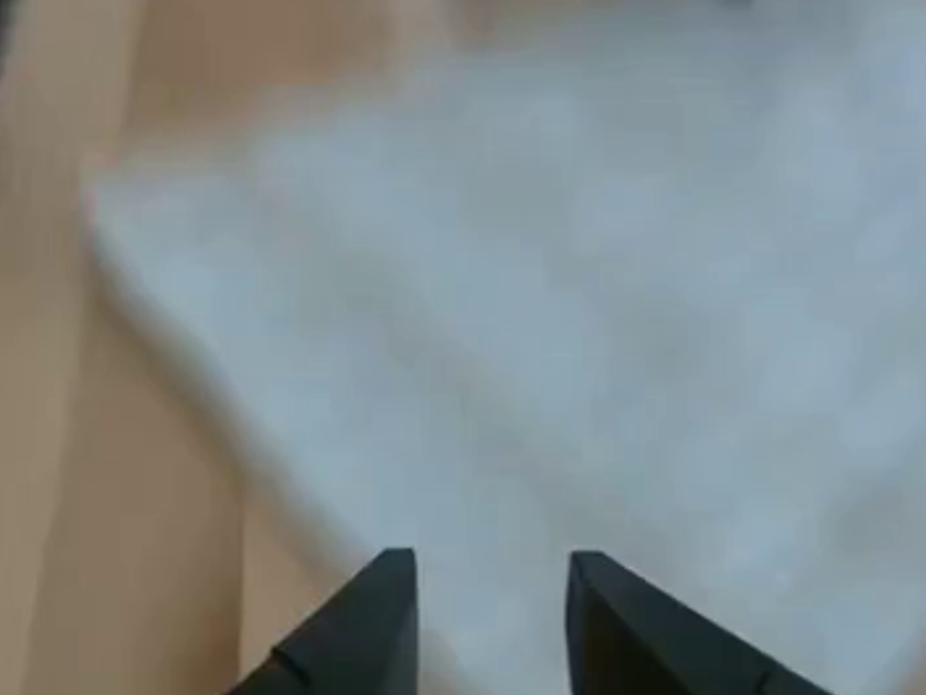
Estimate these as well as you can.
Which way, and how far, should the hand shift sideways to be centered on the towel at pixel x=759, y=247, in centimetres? 9.4 cm to the right, more or less.
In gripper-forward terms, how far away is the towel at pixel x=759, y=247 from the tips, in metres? Looks like 0.170 m.
